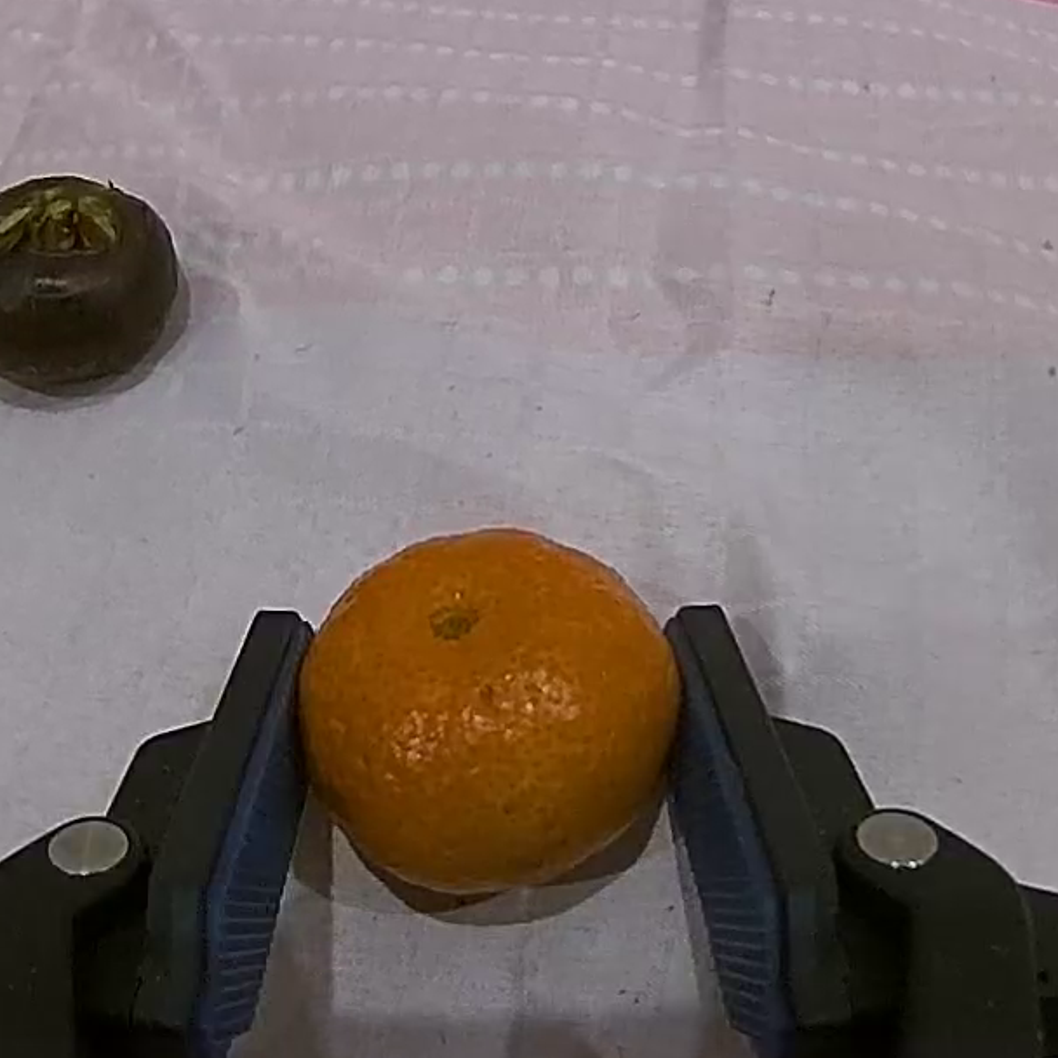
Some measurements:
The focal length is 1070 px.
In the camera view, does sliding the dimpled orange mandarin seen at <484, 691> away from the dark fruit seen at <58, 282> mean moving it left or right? right
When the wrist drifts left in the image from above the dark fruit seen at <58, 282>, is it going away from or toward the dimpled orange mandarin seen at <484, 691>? away from
